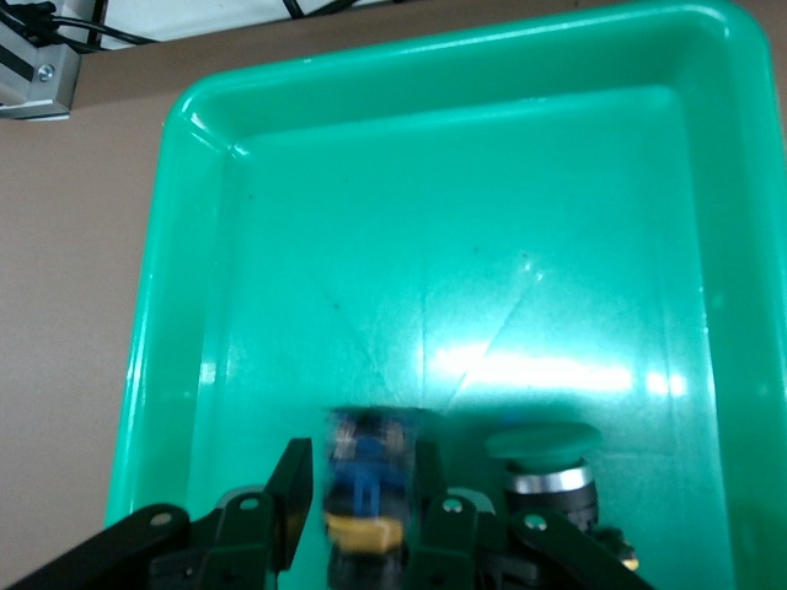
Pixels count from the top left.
[request] Does the end effector need a leftward or rightward shift to align with the green-capped button at pixel (549, 462)?
[reply] right
[request] For a straight-on approach to the green tray at pixel (493, 223), what lateral and vertical repositioning does the gripper need first?
[reply] right by 5.2 centimetres, then up by 8.6 centimetres
[request] How far is the fingertip position from the blurred black-and-blue button at pixel (369, 472)?
[reply] about 2.7 centimetres
[request] If we only count the gripper's forward direction, how far is the green tray at pixel (493, 223) from the fingertips?
[reply] about 4.7 centimetres
